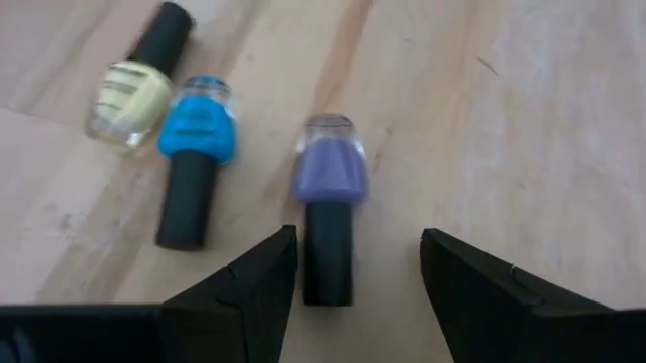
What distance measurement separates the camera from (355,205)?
114 mm

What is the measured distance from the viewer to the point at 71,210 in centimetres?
11.4

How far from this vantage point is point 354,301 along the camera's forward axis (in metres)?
0.102

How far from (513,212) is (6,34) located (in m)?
0.221

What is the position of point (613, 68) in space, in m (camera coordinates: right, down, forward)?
(0.120, -0.048, 0.134)

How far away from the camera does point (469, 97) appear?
129 millimetres

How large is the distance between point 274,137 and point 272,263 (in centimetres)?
6.0

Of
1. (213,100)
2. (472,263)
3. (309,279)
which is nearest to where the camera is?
(472,263)

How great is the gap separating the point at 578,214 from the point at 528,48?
0.073 meters

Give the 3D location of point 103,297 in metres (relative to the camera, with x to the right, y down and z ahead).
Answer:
(-0.071, 0.036, 0.103)

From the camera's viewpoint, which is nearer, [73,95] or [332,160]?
[332,160]

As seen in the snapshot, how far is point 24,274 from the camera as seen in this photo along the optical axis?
10.6 cm

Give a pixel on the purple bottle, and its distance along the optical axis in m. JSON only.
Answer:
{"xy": [330, 192], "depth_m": 0.101}

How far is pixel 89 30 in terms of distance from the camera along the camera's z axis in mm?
143

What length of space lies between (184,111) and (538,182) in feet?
0.418

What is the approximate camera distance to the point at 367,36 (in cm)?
14.1

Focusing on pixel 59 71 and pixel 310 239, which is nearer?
pixel 310 239

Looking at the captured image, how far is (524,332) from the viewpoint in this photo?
0.188 feet
